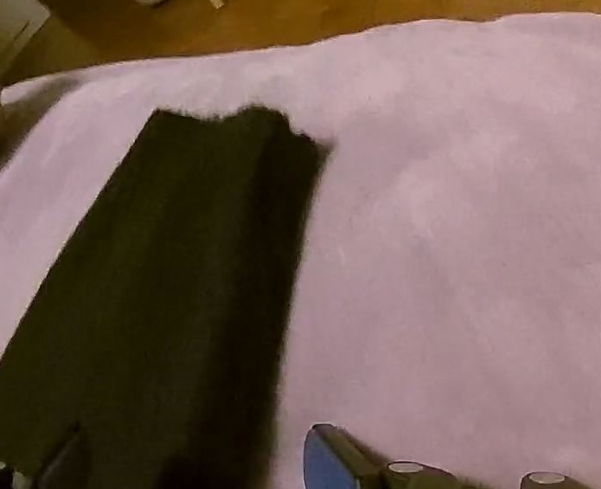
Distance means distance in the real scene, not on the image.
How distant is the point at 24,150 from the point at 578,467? 41.3 cm
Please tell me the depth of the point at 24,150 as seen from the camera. 41.7 cm
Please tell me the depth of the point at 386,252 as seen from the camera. 15.2 cm
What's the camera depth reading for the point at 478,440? 11.0 cm
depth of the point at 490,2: 103.6 cm
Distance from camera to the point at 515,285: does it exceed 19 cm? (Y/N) N
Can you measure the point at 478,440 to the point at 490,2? 107.8 cm
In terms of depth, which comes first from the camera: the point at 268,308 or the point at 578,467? the point at 578,467
